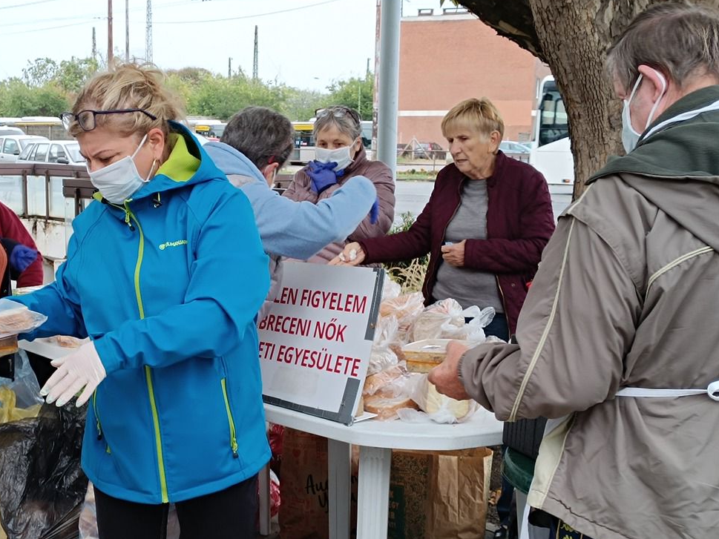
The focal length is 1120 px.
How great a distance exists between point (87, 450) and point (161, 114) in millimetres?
904

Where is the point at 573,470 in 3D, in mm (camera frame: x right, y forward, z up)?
(418, 2256, -399)

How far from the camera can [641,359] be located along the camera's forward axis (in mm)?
2158

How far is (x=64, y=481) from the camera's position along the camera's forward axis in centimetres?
439

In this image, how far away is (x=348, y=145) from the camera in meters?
5.14

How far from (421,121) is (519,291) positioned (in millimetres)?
67009

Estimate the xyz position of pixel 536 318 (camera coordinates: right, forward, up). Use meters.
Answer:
(0.34, 2.24, -0.10)

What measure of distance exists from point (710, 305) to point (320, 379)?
1573mm

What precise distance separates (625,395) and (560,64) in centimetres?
212

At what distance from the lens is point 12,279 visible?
5.04 m

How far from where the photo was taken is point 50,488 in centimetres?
440

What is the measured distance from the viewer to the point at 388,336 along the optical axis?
12.4 feet

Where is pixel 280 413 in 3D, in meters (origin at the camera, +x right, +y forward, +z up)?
(-0.25, 3.53, -0.46)

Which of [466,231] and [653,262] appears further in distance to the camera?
[466,231]

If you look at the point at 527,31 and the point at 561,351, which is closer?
the point at 561,351

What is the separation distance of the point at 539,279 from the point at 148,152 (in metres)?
1.07

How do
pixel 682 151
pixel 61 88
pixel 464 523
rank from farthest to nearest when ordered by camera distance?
pixel 61 88, pixel 464 523, pixel 682 151

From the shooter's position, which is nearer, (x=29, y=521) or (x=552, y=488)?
(x=552, y=488)

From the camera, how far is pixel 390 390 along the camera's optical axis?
3477 mm

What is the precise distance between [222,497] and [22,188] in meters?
9.66

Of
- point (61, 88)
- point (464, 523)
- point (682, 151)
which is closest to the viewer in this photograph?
point (682, 151)

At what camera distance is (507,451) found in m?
3.12

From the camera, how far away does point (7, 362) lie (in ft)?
14.7
